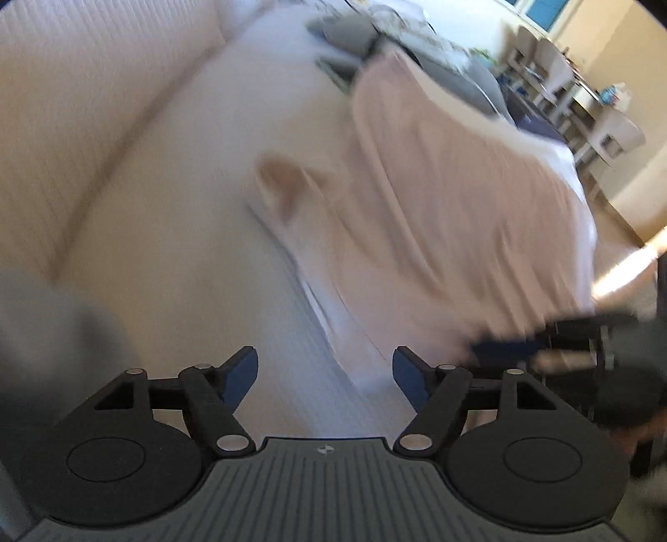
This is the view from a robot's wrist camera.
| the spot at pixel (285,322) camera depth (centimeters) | 19.6 |
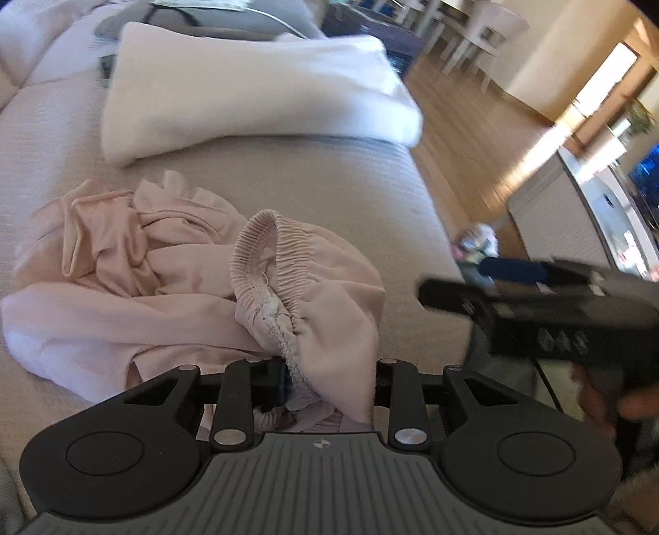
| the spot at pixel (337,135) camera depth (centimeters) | 31.0 |
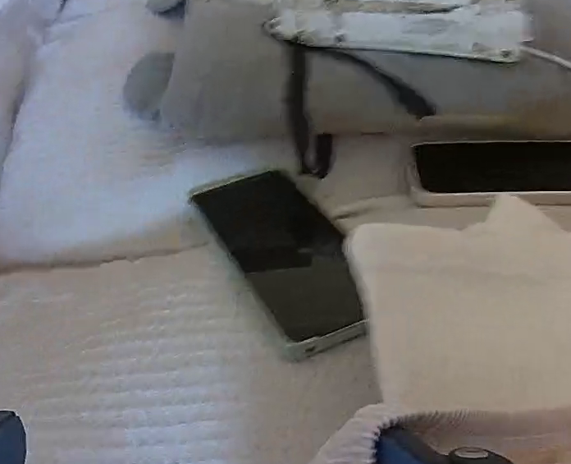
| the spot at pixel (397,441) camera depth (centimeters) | 11.6 |
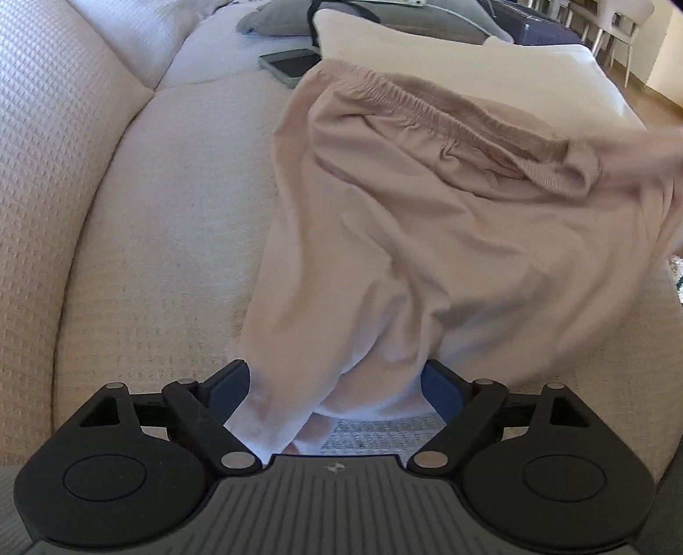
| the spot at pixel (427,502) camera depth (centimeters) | 4.7 |
